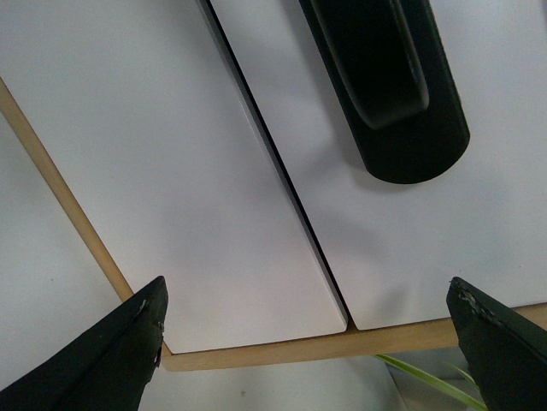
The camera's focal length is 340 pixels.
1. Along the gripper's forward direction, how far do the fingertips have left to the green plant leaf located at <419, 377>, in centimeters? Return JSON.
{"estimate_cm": 12.3}
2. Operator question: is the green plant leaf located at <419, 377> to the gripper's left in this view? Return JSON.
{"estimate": false}
